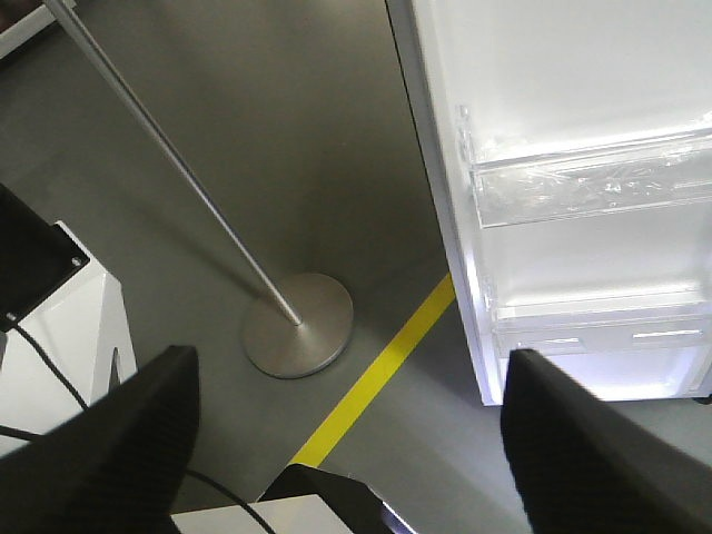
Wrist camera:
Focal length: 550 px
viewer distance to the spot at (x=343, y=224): 1.521 m
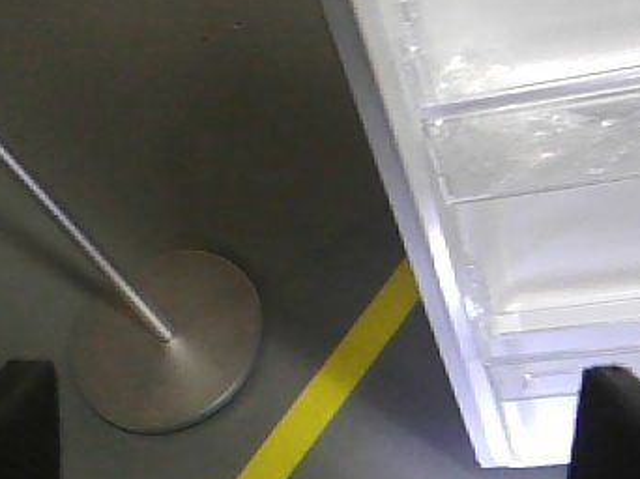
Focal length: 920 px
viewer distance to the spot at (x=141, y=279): 1.399 m
